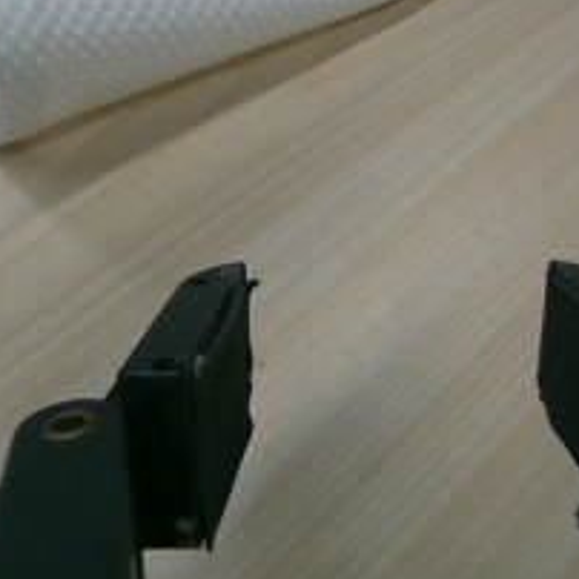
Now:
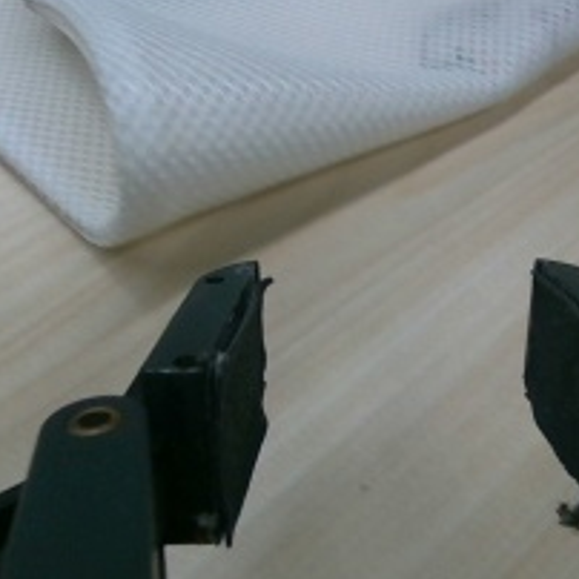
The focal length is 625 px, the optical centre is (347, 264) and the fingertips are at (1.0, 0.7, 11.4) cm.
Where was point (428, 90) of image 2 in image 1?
out of view
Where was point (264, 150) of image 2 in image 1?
[151, 36]
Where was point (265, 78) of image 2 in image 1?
out of view
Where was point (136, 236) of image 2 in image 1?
[25, 132]
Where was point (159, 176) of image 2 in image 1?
[36, 60]
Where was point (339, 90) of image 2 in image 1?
out of view
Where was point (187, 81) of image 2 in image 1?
out of view
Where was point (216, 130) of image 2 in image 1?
[95, 14]
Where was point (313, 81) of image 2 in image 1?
out of view
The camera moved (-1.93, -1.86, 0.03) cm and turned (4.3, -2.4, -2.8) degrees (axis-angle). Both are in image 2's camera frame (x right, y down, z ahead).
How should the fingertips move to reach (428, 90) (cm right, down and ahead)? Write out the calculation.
In image 1: out of view, so can't triangulate
Depth ≈ 20.4 cm
Right of the camera = (x − centre x) × depth / focal length = (428 − 347) × 20.4 / 625 = 2.6 cm
Down from the camera = (y − centre y) × depth / focal length = (90 − 264) × 20.4 / 625 = -5.7 cm
Offset = (right, down, depth) − fingertips = (2.6, -5.7, 20.4) − (1.0, 0.7, 11.4) = (1.6, -6.4, 9.0) cm
If I closed now, would that point be between the fingertips? no
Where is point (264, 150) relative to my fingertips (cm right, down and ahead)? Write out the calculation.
In image 1: (151, 36)
Lens distortion: small
Corrected for the turn = (151, 36) rotated by (-4.3, 2.4, 2.8) degrees = (194, 82)
Shift in x = 194 − 264 = -70 px
Pixels from centre = 194 − 347 = -153 px
Depth = (focal length × move right − pixels from centre × move ahead) / shift = (625 × (-1.93) − (-153) × 0.03) / (-70) = (-1206.25 − (-4.59)) / (-70) = -1201.66 / (-70) = 17.2 cm
Right of the camera = (x − centre x) × depth / focal length = (264 − 347) × 17.2 / 625 = -2.3 cm
Down from the camera = (y − centre y) × depth / focal length = (150 − 264) × 17.2 / 625 = -3.1 cm
Offset = (right, down, depth) − fingertips = (-2.3, -3.1, 17.2) − (1.0, 0.7, 11.4) = (-3.3, -3.8, 5.8) cm
If I closed now, would that point be between the fingertips? no
